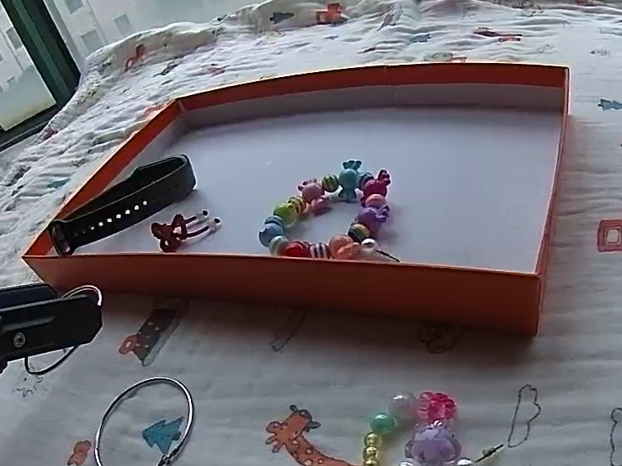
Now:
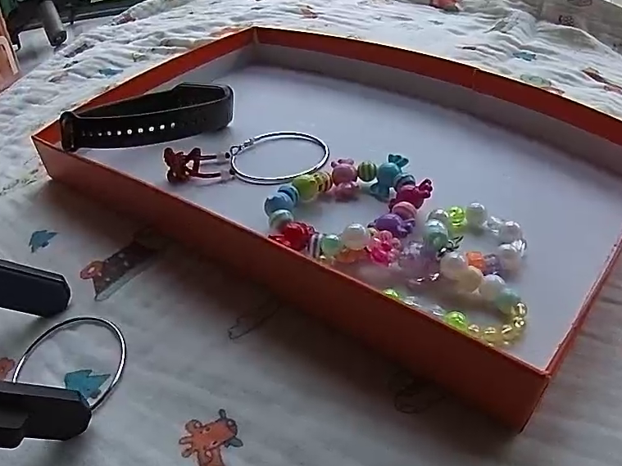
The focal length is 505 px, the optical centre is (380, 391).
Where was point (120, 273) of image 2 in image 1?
[156, 337]
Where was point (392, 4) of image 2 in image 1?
[286, 35]
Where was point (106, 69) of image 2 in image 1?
[54, 182]
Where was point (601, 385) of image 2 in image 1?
[585, 278]
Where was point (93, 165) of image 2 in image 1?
[92, 257]
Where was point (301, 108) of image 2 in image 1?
[250, 153]
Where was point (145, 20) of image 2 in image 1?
[68, 129]
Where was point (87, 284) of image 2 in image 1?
[129, 357]
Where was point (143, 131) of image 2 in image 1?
[121, 216]
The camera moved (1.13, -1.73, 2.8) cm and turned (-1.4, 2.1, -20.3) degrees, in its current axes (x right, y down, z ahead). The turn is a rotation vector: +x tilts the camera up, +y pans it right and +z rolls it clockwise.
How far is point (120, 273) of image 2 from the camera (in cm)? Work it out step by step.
In image 1: (156, 337)
Lens distortion: too large to triangulate
Estimated depth ≈ 18.5 cm
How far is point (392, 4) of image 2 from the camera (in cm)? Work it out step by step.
In image 1: (286, 35)
Lens distortion: too large to triangulate
Estimated depth ≈ 40.7 cm
